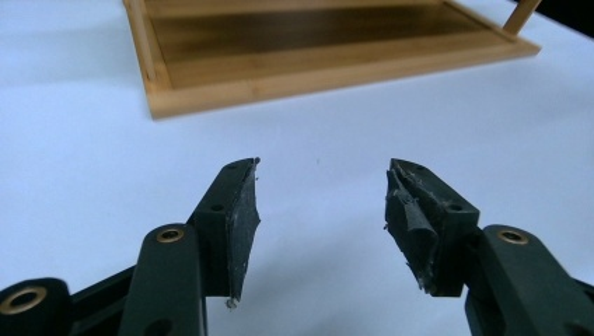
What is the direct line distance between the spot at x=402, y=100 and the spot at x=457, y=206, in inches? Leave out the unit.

9.1

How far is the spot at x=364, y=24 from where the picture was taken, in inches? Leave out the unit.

14.8

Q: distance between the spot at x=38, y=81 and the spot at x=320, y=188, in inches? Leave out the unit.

9.2

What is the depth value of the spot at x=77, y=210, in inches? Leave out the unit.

6.6

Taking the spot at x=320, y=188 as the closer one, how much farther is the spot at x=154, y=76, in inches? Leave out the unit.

1.4

